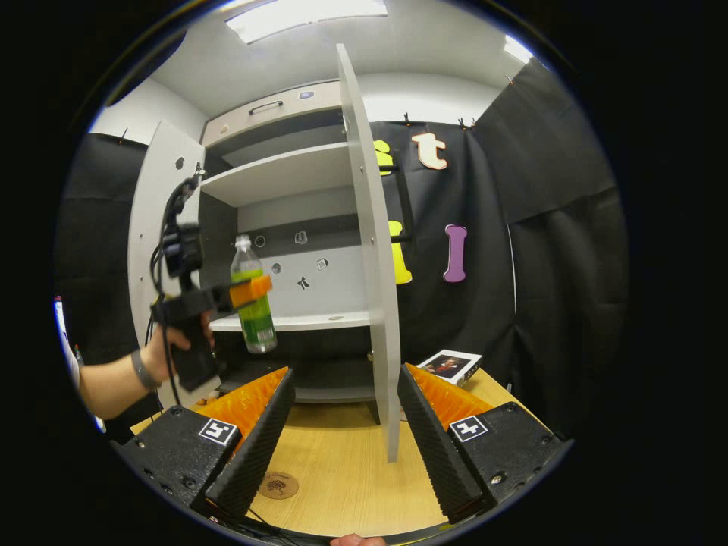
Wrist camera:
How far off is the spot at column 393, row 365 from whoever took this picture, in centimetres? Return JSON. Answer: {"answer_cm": 20}
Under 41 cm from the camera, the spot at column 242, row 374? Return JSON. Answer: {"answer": false}
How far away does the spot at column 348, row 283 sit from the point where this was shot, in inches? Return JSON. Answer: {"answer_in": 28}
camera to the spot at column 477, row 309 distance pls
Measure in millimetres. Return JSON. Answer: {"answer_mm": 1105}
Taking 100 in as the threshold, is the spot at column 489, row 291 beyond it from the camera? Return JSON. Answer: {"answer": false}
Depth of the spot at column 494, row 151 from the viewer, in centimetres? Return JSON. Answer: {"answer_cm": 117}
